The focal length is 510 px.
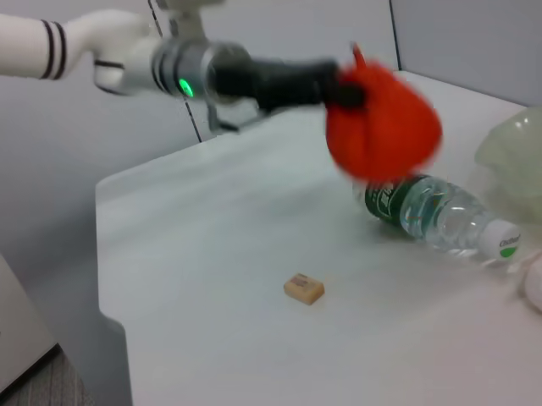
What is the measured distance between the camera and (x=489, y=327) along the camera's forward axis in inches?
15.40

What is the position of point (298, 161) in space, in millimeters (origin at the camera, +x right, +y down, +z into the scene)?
(32, -61, 741)

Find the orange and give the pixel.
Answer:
(381, 118)

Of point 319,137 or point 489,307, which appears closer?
point 489,307

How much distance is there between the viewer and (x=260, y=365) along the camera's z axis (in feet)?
1.367

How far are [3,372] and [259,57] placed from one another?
1.338m

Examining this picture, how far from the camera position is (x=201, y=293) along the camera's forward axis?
524mm

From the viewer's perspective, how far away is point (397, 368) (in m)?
0.380

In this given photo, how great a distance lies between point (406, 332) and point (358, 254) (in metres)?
0.119

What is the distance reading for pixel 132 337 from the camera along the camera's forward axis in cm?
49.0

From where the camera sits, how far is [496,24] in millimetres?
700

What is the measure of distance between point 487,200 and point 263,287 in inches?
9.84

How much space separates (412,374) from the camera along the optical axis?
372 millimetres

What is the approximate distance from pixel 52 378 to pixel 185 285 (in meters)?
1.327

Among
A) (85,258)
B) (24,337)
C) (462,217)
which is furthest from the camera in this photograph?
(24,337)

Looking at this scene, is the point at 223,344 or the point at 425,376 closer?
the point at 425,376

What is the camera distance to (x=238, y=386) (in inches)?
15.94

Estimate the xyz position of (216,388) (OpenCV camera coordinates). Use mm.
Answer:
(-48, 146, 408)
